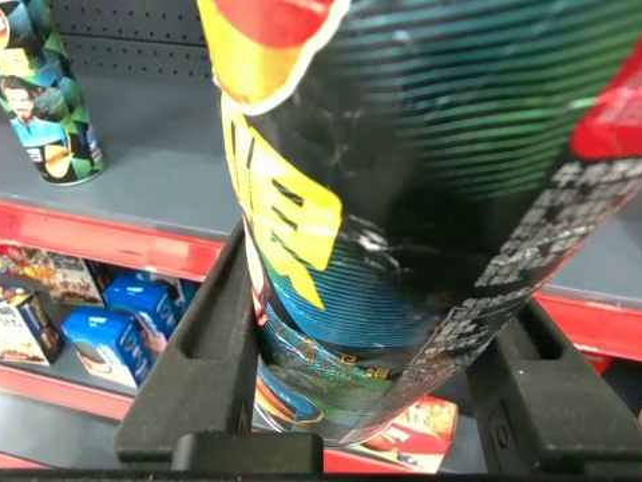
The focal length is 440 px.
Question: How far is pixel column 131, row 217 away from the shelf at column 167, row 174, in centimeters? Digits only.
Answer: 7.5

Question: Camera distance of the shelf at column 167, row 174, in centimeters? Digits only.
Answer: 46.8

Question: Can you tell me whether pixel column 226, row 209 or pixel column 388, row 446 is closer to the camera?
Answer: pixel column 226, row 209

Question: i need the depth for pixel column 62, row 418
Give it in centimeters. Digits only.
Answer: 100.3

Question: Give me the depth of pixel column 22, row 85. Give it in centimeters. Digits only.
Answer: 37.9

